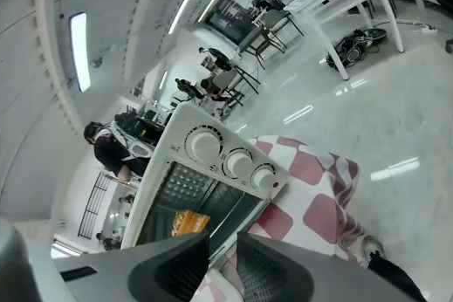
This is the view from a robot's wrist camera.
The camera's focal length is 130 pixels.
Measured in 3D, the distance from the toaster oven at (203, 170) to the round knob at (238, 163) is 54 mm.
To grasp the round knob at (238, 163), the gripper must open about 36 mm.
